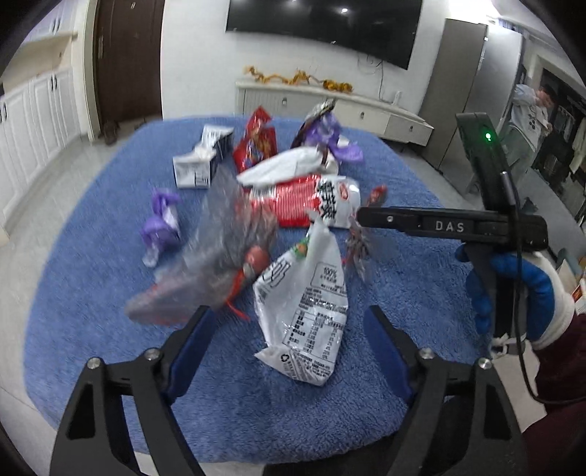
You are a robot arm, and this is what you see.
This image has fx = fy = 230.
- Quick one: depth of the spot at (349, 404) in meters?
- around 0.130 m
- Am I right that the spot at (192, 228) is closer to the camera than the spot at (473, 158), or not?
- nope
- From where this photo was taken, how far away is the spot at (140, 240) in meters?
- around 0.194 m
